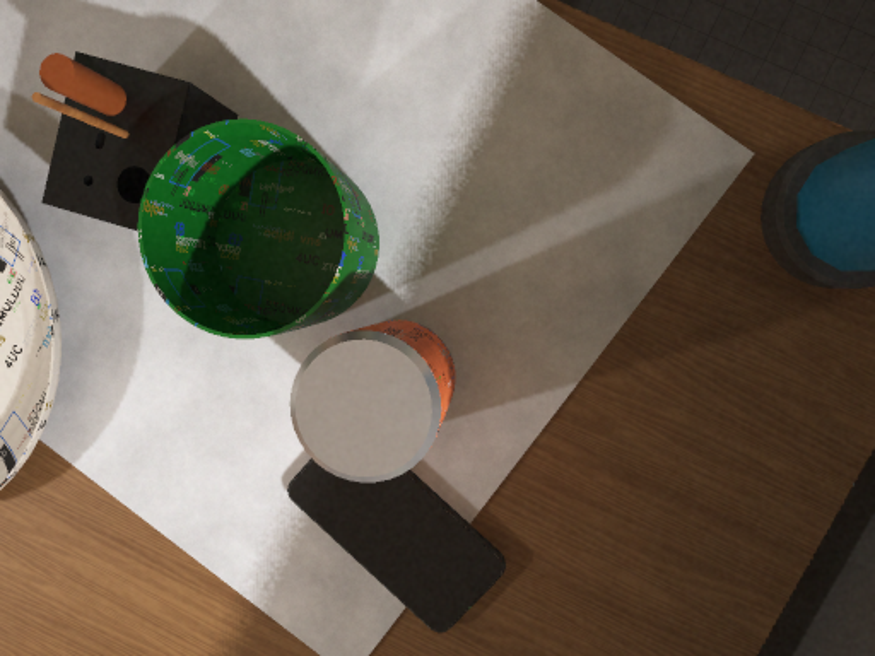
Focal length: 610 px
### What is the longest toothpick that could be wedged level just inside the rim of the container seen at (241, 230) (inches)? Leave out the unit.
4

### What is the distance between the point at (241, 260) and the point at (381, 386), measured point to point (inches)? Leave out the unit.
6

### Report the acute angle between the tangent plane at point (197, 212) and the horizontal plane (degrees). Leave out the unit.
89

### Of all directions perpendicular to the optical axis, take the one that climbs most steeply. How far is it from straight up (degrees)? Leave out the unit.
83

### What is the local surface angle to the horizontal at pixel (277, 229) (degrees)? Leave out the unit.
0

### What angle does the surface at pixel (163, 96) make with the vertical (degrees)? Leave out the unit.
90

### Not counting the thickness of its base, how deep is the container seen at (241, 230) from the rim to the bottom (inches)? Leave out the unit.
3

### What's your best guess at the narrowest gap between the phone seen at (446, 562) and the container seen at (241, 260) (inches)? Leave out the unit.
3

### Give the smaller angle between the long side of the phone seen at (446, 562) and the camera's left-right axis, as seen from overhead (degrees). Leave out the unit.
42

